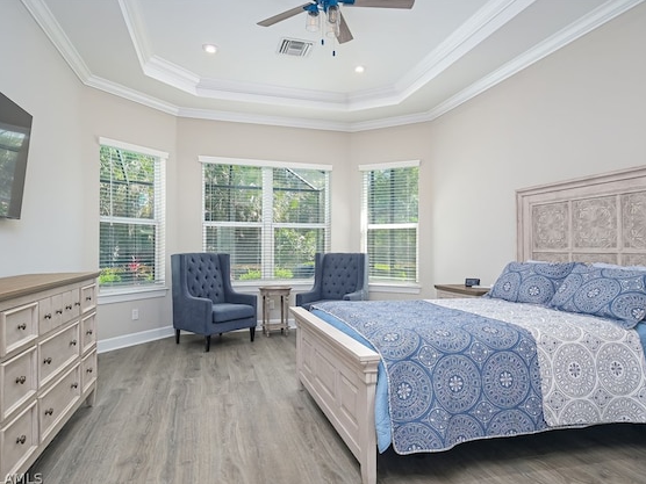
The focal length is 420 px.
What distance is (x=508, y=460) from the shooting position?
2.26m

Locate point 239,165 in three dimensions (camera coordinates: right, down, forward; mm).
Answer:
(-1118, -1034, 5711)

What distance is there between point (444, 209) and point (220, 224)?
9.66 ft

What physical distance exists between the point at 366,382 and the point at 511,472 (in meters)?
0.94

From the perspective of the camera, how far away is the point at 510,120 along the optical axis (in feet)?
13.7

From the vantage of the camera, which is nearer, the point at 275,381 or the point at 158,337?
the point at 275,381

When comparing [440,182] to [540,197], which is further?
[440,182]

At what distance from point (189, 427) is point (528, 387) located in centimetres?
204

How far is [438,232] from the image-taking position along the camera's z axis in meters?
5.46

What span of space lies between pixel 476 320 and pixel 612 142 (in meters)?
1.91

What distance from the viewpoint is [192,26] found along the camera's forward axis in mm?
3778

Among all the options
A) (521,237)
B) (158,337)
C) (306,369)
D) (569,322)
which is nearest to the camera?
(569,322)

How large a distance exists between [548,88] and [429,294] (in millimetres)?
2830

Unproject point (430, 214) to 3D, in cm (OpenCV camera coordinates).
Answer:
(144, -37, 561)

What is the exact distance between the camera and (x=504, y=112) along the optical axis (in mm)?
4262

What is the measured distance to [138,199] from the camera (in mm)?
5086

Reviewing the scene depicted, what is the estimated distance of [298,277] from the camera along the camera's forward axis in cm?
602

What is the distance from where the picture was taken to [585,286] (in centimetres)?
276

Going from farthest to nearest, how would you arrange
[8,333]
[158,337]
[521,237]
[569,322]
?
[158,337]
[521,237]
[569,322]
[8,333]

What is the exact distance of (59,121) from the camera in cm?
380

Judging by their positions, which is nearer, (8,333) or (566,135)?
(8,333)

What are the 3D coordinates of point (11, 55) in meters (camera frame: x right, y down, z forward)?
(-2.11, -1.27, 2.90)

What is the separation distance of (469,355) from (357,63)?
137 inches
